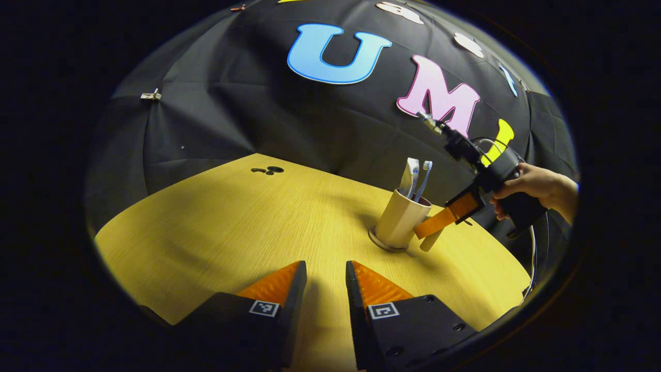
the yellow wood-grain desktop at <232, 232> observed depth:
19 centimetres
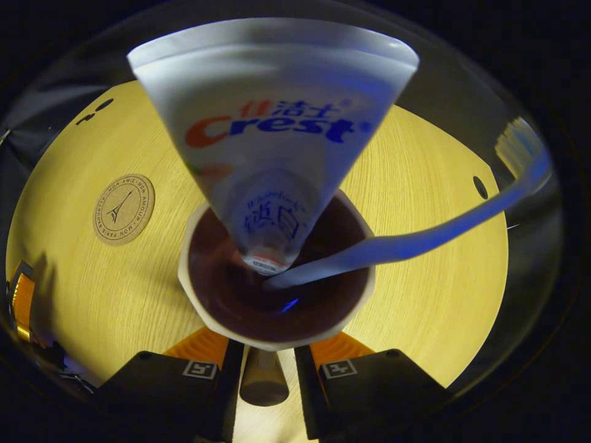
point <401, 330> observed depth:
15 centimetres
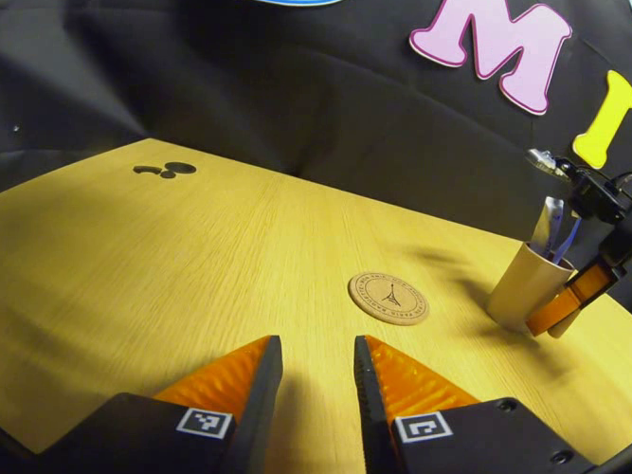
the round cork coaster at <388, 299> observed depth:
28 centimetres
